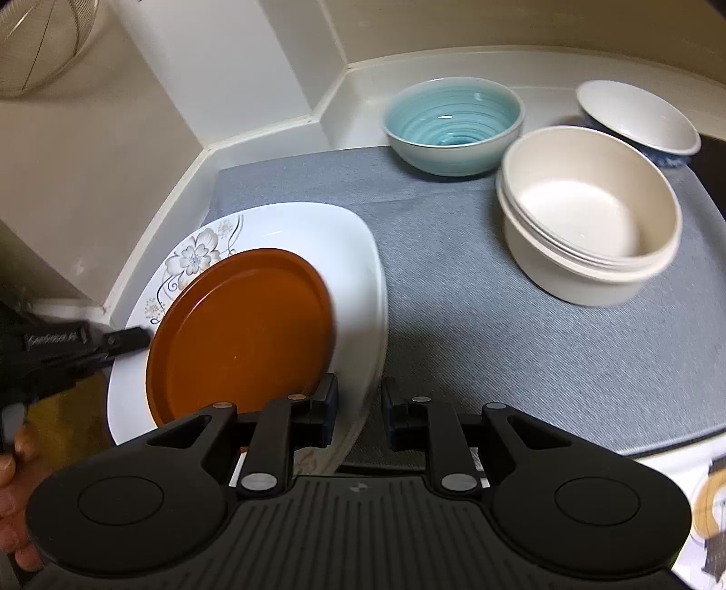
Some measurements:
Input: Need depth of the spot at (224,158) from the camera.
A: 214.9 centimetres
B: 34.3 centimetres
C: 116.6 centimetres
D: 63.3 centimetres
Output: B
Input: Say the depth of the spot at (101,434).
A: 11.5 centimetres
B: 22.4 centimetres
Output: B
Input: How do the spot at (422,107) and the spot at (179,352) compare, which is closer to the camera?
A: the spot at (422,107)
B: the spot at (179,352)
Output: B
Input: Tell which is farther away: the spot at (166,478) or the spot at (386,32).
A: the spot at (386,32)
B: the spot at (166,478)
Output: A
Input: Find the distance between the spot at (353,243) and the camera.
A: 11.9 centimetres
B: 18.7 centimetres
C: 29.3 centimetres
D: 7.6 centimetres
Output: B
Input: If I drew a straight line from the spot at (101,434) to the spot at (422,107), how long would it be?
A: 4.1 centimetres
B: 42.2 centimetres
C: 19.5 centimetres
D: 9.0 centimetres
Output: B
